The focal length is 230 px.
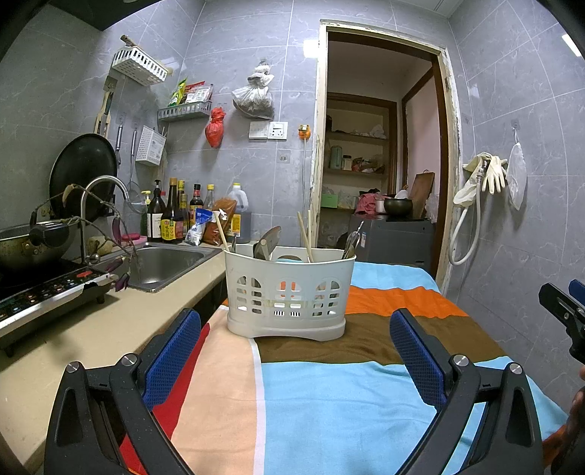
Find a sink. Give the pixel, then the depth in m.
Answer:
(166, 262), 0.793 m

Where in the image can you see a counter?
(84,337)

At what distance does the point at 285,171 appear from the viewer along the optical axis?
994 mm

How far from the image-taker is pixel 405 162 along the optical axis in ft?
6.382

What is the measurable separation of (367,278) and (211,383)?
1.585 feet

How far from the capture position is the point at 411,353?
7.9 cm

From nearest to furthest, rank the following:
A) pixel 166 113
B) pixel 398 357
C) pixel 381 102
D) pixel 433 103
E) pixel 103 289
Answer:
pixel 398 357
pixel 103 289
pixel 166 113
pixel 433 103
pixel 381 102

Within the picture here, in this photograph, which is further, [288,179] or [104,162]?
[288,179]

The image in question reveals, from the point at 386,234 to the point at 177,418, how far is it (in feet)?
4.605

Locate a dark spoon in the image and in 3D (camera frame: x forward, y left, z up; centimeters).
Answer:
[267,242], at (28.3, 3.1, -0.5)

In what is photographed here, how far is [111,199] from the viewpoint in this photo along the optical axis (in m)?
0.649

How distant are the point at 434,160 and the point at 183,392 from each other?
1.825m

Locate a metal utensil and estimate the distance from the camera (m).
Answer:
(352, 242), 0.331 m

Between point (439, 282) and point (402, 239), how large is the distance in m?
0.395

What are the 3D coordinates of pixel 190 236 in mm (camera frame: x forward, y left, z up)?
(872, 409, 7)

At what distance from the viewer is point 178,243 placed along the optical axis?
2.882 ft

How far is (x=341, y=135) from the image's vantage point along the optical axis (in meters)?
2.166

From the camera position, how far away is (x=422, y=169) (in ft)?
5.263

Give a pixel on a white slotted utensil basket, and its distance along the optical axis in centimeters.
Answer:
(289,292), 30.4 centimeters

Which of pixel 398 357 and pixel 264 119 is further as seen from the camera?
pixel 264 119

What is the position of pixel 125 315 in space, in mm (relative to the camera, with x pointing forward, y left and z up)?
(301, 284, -130)

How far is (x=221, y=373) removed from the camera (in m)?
0.226

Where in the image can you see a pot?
(23, 243)
